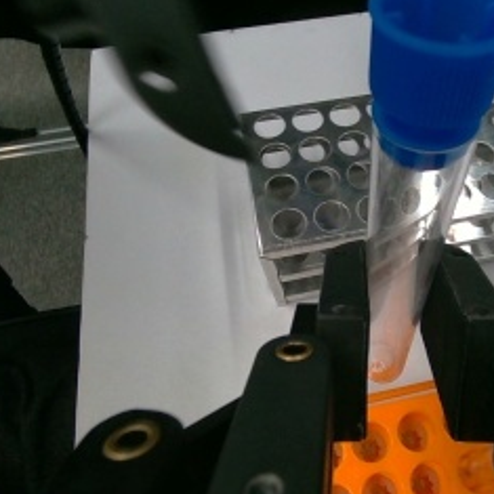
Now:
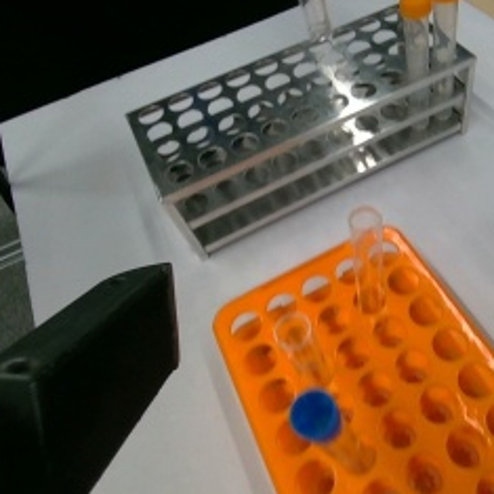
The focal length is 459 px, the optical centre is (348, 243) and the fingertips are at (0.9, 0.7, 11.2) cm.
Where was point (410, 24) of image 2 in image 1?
out of view
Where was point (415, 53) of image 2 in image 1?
out of view
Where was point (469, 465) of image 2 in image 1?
out of view
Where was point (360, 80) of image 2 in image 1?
out of view
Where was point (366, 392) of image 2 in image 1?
out of view
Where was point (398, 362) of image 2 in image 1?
out of view
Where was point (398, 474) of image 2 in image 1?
out of view
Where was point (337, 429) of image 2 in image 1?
out of view
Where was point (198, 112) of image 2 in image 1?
[326, 147]
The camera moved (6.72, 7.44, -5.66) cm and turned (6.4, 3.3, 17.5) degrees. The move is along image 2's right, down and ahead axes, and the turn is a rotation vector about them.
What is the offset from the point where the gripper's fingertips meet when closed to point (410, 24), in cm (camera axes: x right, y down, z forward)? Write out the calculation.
Match in image 1: out of view, so can't triangulate
Estimated depth ≈ 29.7 cm
Right of the camera ≈ 4.1 cm
Down from the camera ≈ -14.3 cm
Offset = (right, down, depth) − fingertips = (4.1, -14.3, 29.7) − (0.9, 0.7, 11.2) = (3.2, -15.0, 18.5) cm
If I closed now, would that point be between the fingertips? no
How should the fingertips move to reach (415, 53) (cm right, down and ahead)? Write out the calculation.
Match in image 1: out of view, so can't triangulate
Estimated depth ≈ 31.7 cm
Right of the camera = (x − centre x) × depth ÷ focal length = (415 − 348) × 31.7 ÷ 459 = 4.6 cm
Down from the camera = (y − centre y) × depth ÷ focal length = (53 − 243) × 31.7 ÷ 459 = -13.1 cm
Offset = (right, down, depth) − fingertips = (4.6, -13.1, 31.7) − (0.9, 0.7, 11.2) = (3.7, -13.8, 20.5) cm
If I closed now, would that point be between the fingertips? no
